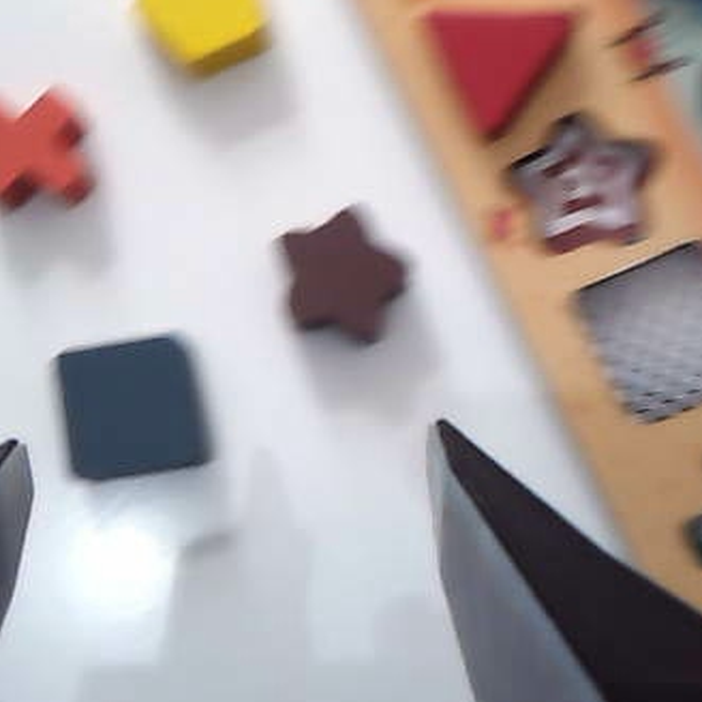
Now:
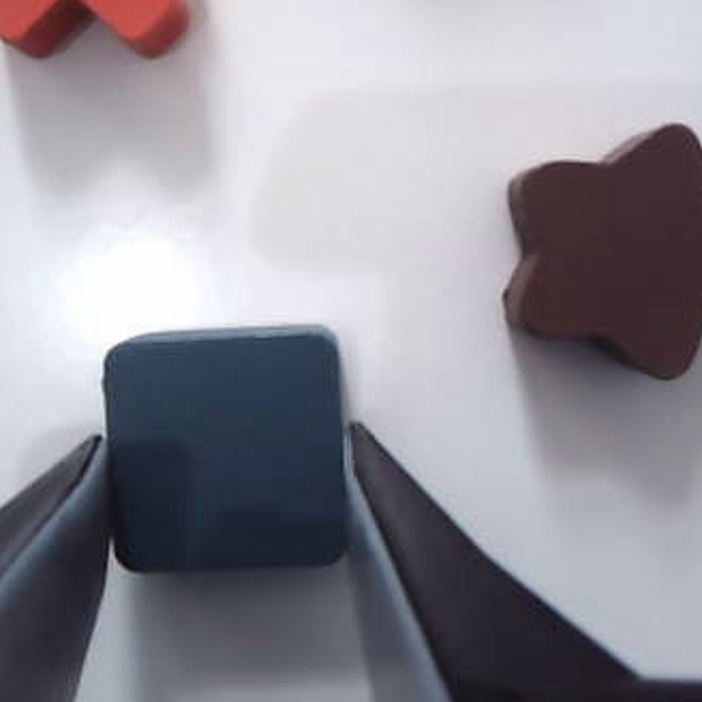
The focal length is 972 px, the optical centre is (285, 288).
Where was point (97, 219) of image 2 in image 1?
[47, 296]
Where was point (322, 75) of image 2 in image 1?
[169, 205]
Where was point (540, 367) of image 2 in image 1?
[304, 351]
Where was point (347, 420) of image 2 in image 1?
[198, 395]
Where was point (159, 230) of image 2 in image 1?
[83, 298]
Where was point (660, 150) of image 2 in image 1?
[341, 219]
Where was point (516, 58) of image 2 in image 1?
[273, 186]
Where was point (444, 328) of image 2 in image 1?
[248, 336]
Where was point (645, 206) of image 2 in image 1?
[337, 248]
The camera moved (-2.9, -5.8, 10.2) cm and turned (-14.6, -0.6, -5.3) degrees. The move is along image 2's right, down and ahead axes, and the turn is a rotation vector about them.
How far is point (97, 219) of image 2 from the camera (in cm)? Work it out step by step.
Match in image 1: (47, 296)
Lens distortion: small
Without the rotation = (47, 296) rotated by (14.6, 0.6, 5.3) degrees = (62, 21)
Shift in y = 21 - 219 = -198 px
Pixels from centre = 21 - 288 = -267 px
Depth = (focal length * move down - pixels from centre * move ahead) / shift = (972 * (-5.8) - (-267) * 10.2) / (-198) = (-5637.6 - (-2723.4)) / (-198) = -2914.2 / (-198) = 14.7 cm
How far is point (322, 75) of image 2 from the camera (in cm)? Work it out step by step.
Match in image 1: (169, 205)
Lens distortion: small
Without the rotation = (169, 205) rotated by (14.6, 0.6, 5.3) degrees = (193, -66)
Shift in y = -66 - 75 = -141 px
Pixels from centre = -66 - 288 = -354 px
Depth = (focal length * move down - pixels from centre * move ahead) / shift = (972 * (-5.8) - (-354) * 10.2) / (-141) = (-5637.6 - (-3610.8)) / (-141) = -2026.8 / (-141) = 14.4 cm
